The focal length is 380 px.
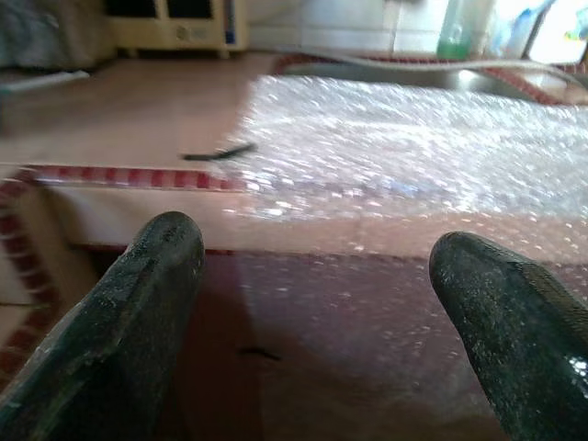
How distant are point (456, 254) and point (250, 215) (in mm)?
224

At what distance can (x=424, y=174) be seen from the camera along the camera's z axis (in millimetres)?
298

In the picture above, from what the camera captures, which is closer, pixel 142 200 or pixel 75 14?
pixel 142 200

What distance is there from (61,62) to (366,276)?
510mm

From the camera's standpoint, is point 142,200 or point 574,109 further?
point 574,109

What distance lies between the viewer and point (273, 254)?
0.338 meters

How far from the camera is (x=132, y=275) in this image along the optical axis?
0.070 meters

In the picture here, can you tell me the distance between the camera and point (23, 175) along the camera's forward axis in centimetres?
30.0

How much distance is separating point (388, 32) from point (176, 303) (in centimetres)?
81.4

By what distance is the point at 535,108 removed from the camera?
1.263 feet

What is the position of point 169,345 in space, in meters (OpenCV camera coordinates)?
(-0.027, 0.026, 0.076)

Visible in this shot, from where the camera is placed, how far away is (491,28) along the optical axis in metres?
0.721

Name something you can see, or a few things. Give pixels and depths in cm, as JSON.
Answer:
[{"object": "small black strip", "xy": [204, 157], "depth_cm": 32.8}]

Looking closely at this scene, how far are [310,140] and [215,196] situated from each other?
99 millimetres

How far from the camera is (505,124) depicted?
1.174 feet

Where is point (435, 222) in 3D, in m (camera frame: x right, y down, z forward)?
(0.108, 0.002, 0.290)

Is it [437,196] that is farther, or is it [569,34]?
[569,34]

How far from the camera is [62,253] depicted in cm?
33.8
